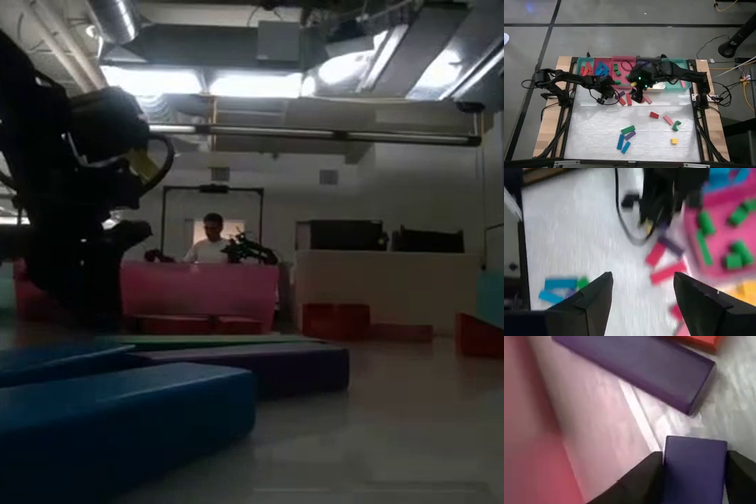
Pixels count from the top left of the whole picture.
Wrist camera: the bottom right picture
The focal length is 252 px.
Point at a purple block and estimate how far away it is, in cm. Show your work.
Location: (693, 488)
Endpoints: (663, 496), (721, 502)
Span in the image = √((721 − 663)² + (502 − 496)²) = 58 px
Actual span ≈ 2.1 cm
Depth = focal length × actual span ÷ span in the image = 252 × 2.1 ÷ 58 = 9.1 cm
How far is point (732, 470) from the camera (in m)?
0.091
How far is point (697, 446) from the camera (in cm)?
8.9
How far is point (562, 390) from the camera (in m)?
0.114
